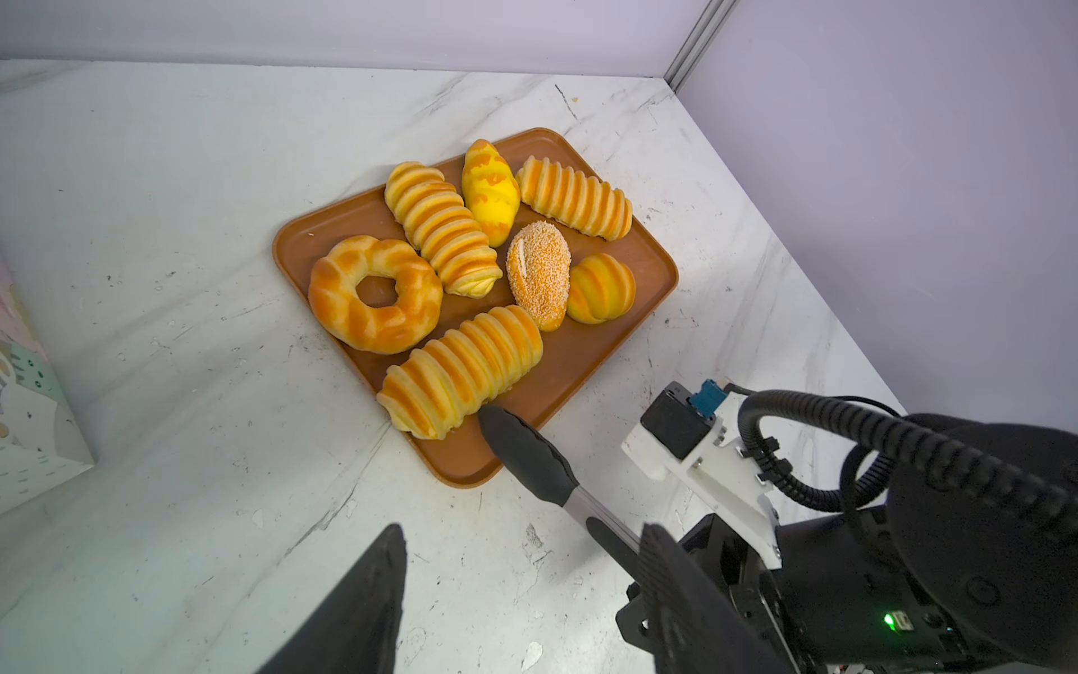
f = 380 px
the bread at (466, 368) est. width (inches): 2.4
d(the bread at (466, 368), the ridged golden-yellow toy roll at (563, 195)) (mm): 233
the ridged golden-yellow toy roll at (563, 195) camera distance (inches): 16.9
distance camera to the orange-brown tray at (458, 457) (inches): 12.2
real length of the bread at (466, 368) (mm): 137
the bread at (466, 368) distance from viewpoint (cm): 29.7
